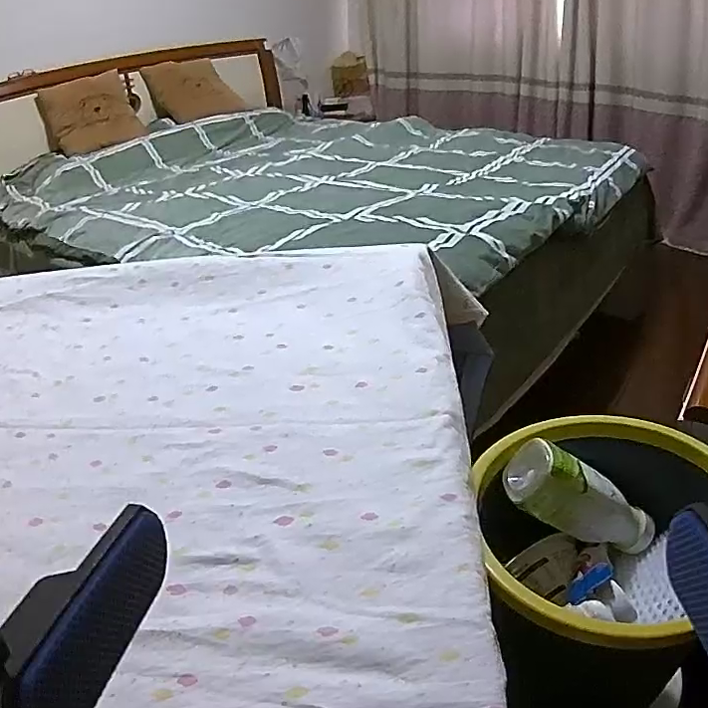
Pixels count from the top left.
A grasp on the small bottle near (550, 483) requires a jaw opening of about 2 inches.
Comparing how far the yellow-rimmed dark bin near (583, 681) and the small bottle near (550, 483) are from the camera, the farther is the small bottle.
